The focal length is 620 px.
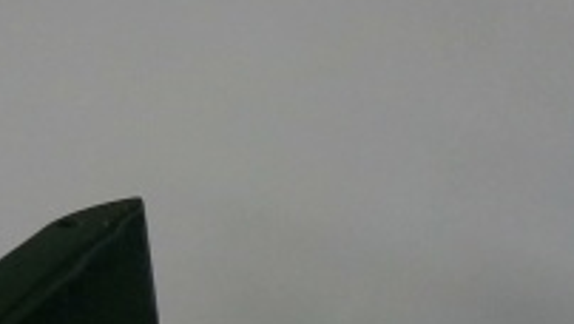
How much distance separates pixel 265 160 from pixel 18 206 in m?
0.081

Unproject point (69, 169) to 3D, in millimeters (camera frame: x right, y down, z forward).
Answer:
(-73, 3, 227)

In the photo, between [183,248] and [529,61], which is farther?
[529,61]

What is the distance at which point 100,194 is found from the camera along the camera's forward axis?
0.218 metres

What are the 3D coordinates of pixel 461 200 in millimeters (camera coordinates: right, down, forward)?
(57, 12, 194)

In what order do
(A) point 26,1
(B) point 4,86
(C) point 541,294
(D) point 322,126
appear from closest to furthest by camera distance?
(C) point 541,294 < (D) point 322,126 < (B) point 4,86 < (A) point 26,1

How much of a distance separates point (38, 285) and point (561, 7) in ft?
0.784

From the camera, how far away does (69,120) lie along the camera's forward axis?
242 mm

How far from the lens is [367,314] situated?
0.175 m

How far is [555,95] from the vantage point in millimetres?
216

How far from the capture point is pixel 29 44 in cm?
27.4

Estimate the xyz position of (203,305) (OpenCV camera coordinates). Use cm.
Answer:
(-2.4, 4.2, 18.6)

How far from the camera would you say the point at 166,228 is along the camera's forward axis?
205mm

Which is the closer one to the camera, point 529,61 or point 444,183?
point 444,183

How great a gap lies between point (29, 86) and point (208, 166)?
0.281ft

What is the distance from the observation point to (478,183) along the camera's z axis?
0.197 m

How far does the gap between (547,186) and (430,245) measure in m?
0.045

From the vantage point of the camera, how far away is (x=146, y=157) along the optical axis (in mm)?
225

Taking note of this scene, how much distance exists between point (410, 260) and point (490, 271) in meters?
0.024

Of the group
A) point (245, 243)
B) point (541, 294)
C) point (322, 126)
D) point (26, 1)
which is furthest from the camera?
point (26, 1)

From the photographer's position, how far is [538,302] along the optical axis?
16.8cm

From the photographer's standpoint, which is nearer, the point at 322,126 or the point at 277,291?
the point at 277,291
